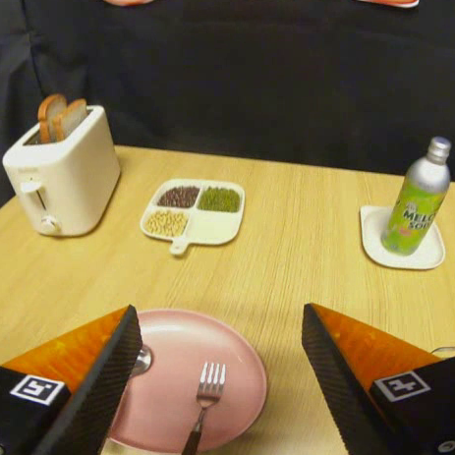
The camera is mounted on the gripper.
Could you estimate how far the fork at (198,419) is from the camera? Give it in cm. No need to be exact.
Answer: About 23 cm.
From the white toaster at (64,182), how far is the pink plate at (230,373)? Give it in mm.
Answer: About 357 mm.
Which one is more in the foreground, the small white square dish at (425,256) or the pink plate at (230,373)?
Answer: The pink plate.
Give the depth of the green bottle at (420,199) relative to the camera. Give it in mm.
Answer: About 359 mm.
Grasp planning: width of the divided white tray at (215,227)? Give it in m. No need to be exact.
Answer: About 0.17 m.
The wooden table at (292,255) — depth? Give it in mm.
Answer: About 452 mm.
